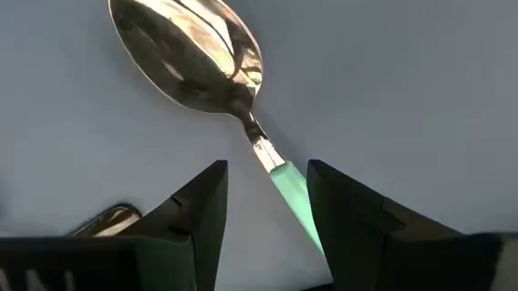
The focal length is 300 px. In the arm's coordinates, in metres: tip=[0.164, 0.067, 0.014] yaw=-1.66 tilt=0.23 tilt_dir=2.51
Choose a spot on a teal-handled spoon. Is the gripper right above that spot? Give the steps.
Teal-handled spoon: at (189, 40)
Where the gripper would land: (277, 141)
Offset right in the picture ≈ -0.034 m
Offset up in the picture ≈ 0.043 m
Picture right, in the arm's axes = (cos(yaw), sin(yaw)) = (cos(-1.66), sin(-1.66)) = (-0.089, -0.996)
Picture up, in the arm's axes = (-sin(yaw), cos(yaw)) = (0.996, -0.089)
Move = offset right × picture right + offset up × picture up = -0.034 × (-0.089, -0.996) + 0.043 × (0.996, -0.089) = (0.046, 0.030) m
New position = tip + move = (0.164, 0.067) + (0.046, 0.030) = (0.210, 0.097) m
Length of the move = √(0.046² + 0.030²) = 0.055 m
Lined up (within 0.02 m)? 0.055 ≥ 0.02, so no
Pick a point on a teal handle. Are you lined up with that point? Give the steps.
Teal handle: at (289, 186)
Where the gripper would land: (277, 141)
Offset right in the picture ≈ 0.007 m
Offset up in the picture ≈ -0.021 m
Picture right, in the arm's axes = (cos(yaw), sin(yaw)) = (cos(-1.66), sin(-1.66)) = (-0.089, -0.996)
Picture up, in the arm's axes = (-sin(yaw), cos(yaw)) = (0.996, -0.089)
Move = offset right × picture right + offset up × picture up = 0.007 × (-0.089, -0.996) + (-0.021) × (0.996, -0.089) = (-0.022, -0.005) m
New position = tip + move = (0.164, 0.067) + (-0.022, -0.005) = (0.142, 0.062) m
Length of the move = √((-0.022)² + (-0.005)²) = 0.023 m
Lined up (within 0.02 m)? 0.023 ≥ 0.02, so no
